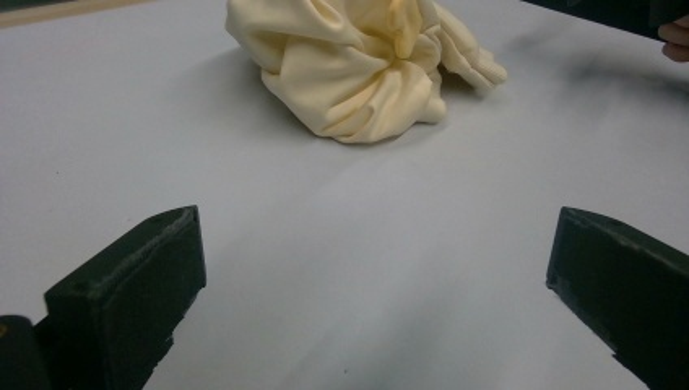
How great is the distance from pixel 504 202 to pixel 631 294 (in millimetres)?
157

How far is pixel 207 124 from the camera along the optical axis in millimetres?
233

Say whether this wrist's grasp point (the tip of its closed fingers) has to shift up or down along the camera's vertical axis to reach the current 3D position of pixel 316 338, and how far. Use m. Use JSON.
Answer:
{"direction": "down", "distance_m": 0.052}

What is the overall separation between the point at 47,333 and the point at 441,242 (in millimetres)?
166

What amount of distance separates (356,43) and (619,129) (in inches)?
9.70

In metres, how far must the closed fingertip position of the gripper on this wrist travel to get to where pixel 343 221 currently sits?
0.08

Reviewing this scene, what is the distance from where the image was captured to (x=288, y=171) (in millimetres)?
212

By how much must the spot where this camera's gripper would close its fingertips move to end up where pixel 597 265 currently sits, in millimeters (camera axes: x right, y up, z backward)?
(43, -7, 41)

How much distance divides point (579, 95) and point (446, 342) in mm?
294

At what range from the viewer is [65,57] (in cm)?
26.9

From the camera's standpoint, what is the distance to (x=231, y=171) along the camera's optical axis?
20.6 cm

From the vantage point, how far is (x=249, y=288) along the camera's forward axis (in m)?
0.16

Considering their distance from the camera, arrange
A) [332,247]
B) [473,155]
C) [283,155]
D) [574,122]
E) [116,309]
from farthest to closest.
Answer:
[574,122] > [473,155] > [283,155] > [332,247] > [116,309]

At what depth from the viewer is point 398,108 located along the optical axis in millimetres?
231

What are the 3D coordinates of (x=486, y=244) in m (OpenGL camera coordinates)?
(0.077, -0.027, -0.192)

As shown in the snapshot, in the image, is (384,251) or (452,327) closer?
(452,327)

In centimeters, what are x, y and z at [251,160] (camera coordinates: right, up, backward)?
(-5.7, 2.1, -21.4)

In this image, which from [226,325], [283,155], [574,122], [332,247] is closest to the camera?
[226,325]

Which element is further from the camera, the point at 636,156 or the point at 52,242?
the point at 636,156

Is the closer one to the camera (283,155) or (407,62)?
(283,155)

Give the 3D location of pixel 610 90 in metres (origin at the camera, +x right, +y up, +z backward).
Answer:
(0.259, 0.103, -0.341)

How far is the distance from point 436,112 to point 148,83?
0.692ft

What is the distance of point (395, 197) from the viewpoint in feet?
0.68

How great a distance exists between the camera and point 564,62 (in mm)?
376

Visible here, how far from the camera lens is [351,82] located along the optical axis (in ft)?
0.71

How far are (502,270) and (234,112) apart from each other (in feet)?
0.64

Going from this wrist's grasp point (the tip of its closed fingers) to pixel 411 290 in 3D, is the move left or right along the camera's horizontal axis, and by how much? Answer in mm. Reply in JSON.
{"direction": "right", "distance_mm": 22}
